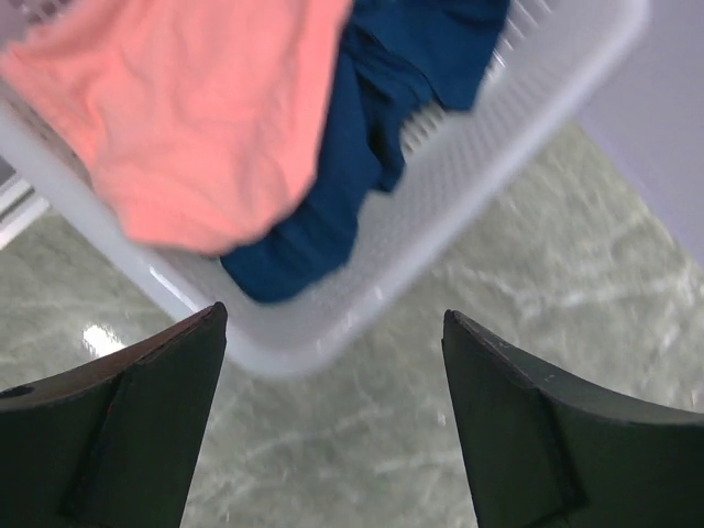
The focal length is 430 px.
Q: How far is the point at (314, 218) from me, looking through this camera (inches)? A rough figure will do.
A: 10 inches
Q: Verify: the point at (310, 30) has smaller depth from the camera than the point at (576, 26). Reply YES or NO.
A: YES
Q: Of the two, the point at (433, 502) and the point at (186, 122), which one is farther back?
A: the point at (433, 502)
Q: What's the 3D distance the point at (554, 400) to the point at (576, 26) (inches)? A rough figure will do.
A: 12 inches
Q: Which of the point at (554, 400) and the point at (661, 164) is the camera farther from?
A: the point at (661, 164)
